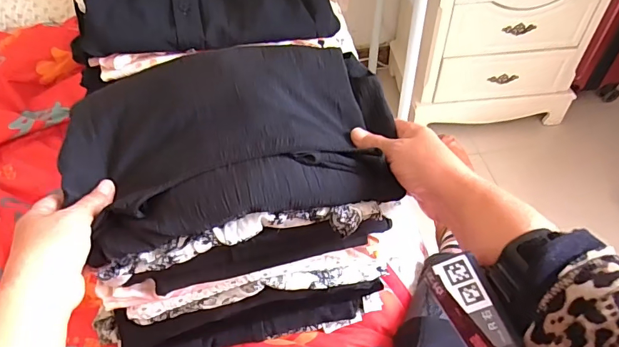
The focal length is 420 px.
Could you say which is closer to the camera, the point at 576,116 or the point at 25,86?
the point at 25,86

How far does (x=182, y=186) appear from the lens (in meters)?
0.351

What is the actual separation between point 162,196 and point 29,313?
0.402 ft

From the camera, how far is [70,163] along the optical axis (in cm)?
38.7

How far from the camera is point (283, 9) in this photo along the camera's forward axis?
57.0 centimetres

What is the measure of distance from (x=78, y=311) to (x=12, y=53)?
0.526m

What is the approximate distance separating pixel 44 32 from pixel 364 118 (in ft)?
2.346

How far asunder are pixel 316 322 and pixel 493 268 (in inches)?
10.58

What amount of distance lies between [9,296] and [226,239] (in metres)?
0.154

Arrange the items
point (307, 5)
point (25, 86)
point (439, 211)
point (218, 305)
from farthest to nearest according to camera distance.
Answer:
point (25, 86), point (307, 5), point (218, 305), point (439, 211)

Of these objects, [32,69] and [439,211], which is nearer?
[439,211]

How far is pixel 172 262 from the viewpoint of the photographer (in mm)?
371

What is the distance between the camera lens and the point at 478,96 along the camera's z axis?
52.12 inches

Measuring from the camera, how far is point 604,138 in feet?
4.509

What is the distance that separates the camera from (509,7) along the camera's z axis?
1.108m

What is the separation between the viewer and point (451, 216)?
33.2 cm

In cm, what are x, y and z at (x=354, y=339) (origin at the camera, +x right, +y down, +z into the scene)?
(5.4, 19.7, 50.1)

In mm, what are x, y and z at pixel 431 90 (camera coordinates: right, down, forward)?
(375, -255, 1306)

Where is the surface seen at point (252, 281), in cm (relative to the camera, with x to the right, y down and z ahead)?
(-6.0, 11.4, 44.5)

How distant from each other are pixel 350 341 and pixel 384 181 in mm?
226

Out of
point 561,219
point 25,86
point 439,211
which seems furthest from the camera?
point 561,219

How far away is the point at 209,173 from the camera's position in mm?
352

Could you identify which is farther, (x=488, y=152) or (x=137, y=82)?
(x=488, y=152)
